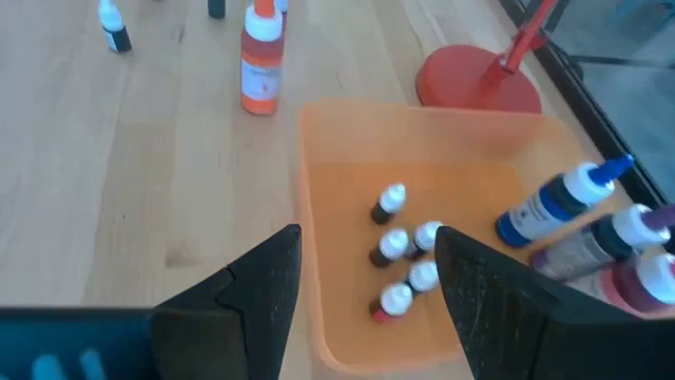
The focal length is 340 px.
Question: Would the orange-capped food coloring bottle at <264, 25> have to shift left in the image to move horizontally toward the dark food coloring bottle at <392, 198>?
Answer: no

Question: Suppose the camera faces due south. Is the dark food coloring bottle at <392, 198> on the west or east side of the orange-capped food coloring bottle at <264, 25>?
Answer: west

